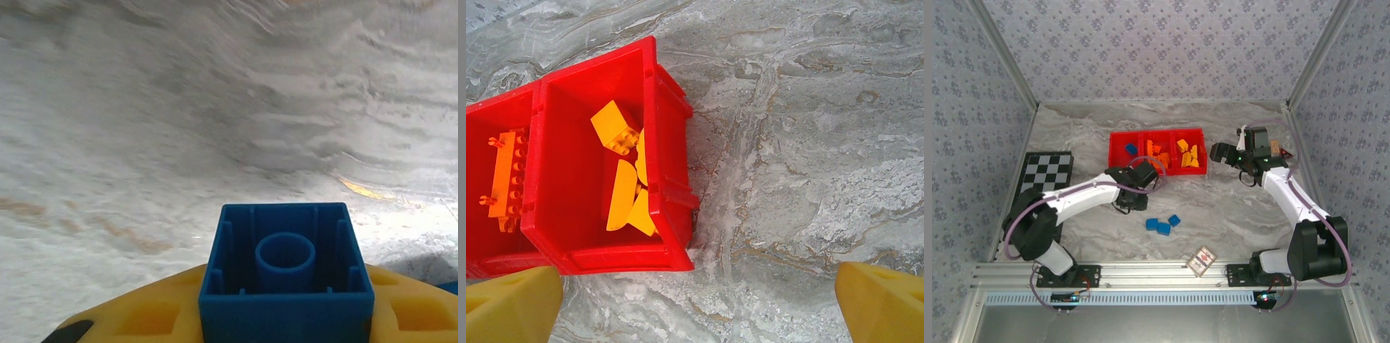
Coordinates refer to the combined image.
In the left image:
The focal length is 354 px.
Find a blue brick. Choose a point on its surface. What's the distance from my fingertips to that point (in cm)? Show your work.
Where the fingertips would meet: at (284, 284), depth ≈ 9.3 cm
Blue brick: at (286, 282), depth ≈ 8.0 cm
Forward = object depth - fingertip depth = 8.0 - 9.3 = -1.3 cm
Right of the fingertips ≈ 0.0 cm
Down from the fingertips ≈ -0.5 cm
Distance = √(forward² + right² + down²) = √((-1.3)² + 0.0² + (-0.5)²) = 1.4 cm
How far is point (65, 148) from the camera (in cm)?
13.9
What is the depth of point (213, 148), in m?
0.139
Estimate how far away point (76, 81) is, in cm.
13.4
